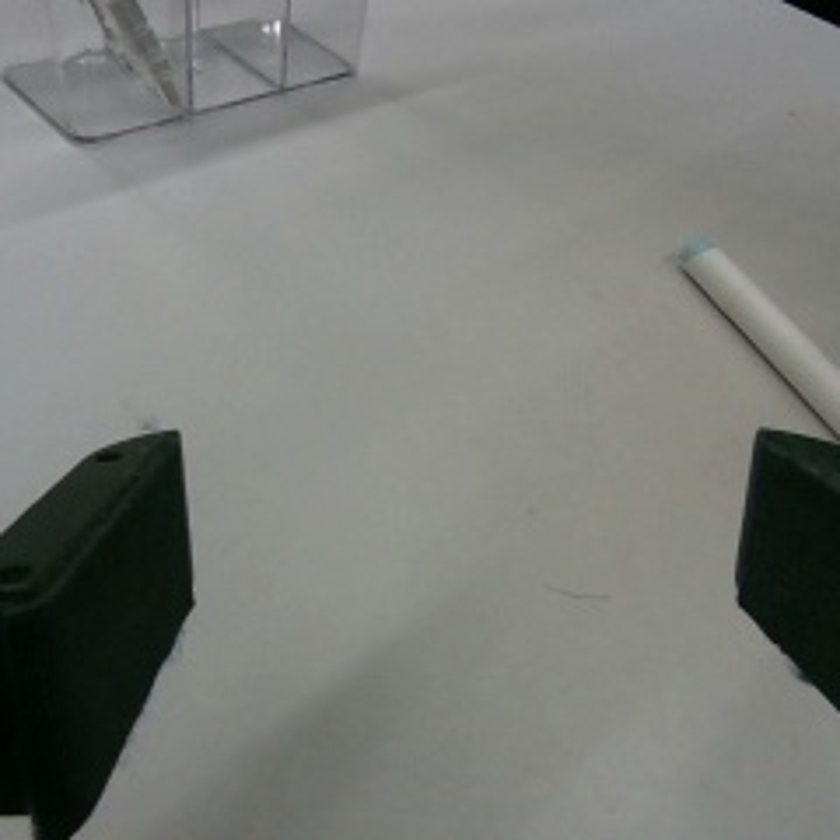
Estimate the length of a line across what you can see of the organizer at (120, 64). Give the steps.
True size ≈ 13.2 cm
Opposite edges: (1, 70), (355, 70)
Size in pixels = 355 - 1 = 354 px
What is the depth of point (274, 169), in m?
0.261
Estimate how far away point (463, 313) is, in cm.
22.7
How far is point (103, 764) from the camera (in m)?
0.073
